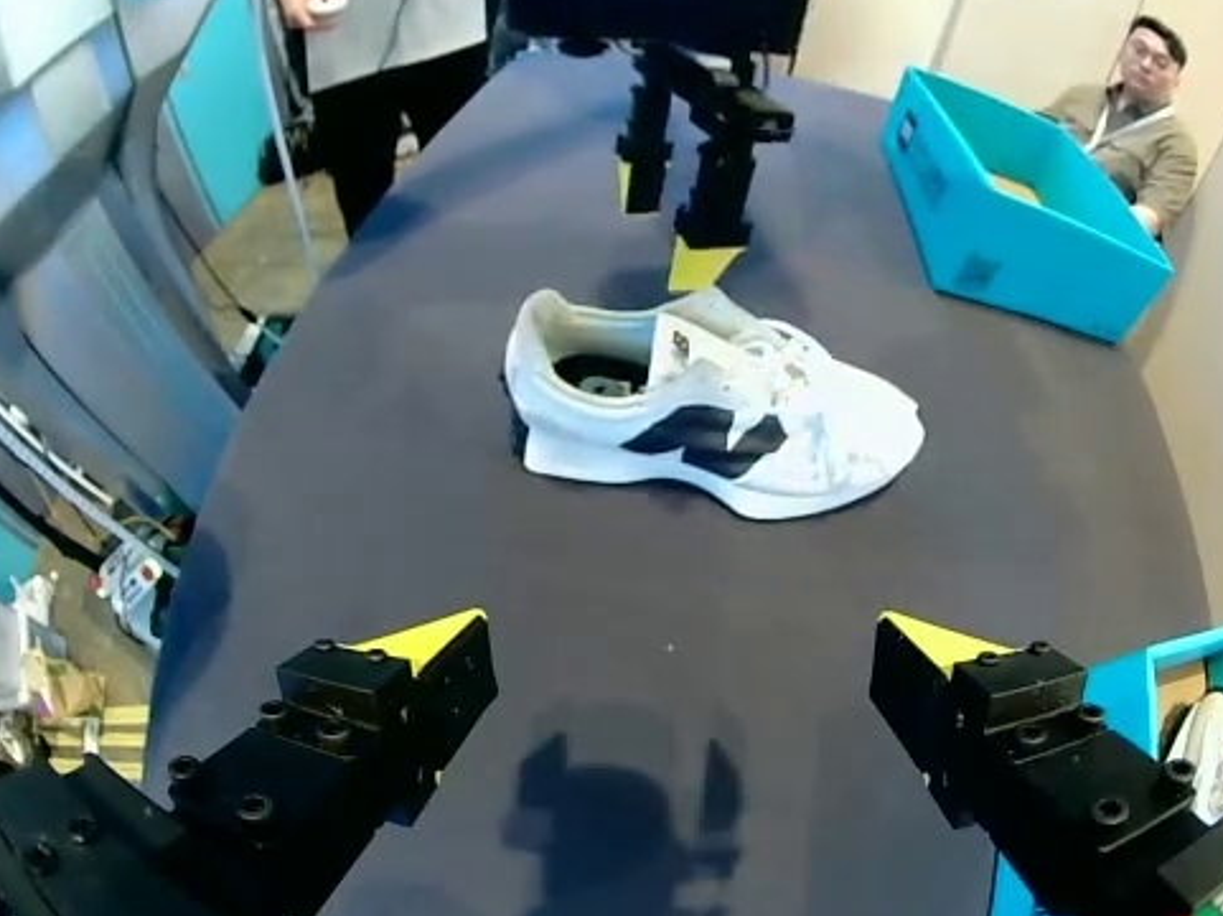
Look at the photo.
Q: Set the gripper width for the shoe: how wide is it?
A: 5.0 in
